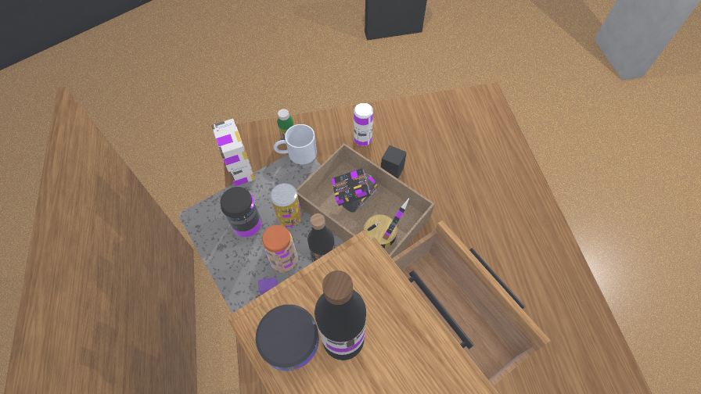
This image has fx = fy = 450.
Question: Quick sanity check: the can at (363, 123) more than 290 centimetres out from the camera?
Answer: No.

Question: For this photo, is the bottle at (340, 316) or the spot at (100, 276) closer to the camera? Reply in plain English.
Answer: Looks like the bottle at (340, 316).

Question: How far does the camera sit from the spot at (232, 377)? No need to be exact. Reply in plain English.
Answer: That's 176 centimetres.

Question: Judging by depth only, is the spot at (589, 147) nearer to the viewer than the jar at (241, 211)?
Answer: No.

